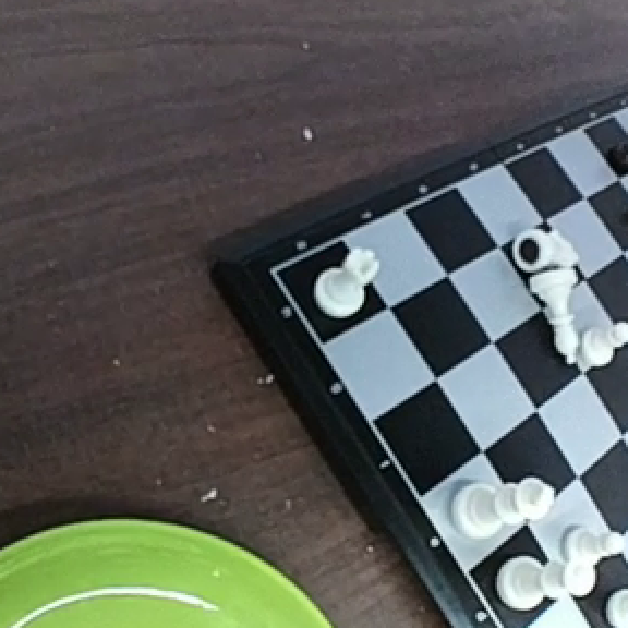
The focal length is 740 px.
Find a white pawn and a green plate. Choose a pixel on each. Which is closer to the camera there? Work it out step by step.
White pawn: pixel (343, 284), depth ≈ 26.2 cm
Green plate: pixel (90, 613), depth ≈ 21.3 cm
Compare the depths: 21.3 < 26.2
Closer to the camera: green plate
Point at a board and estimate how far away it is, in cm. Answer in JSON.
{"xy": [435, 393], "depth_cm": 26.3}
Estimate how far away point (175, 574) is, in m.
0.221
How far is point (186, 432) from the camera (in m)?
0.249
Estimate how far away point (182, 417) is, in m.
0.251
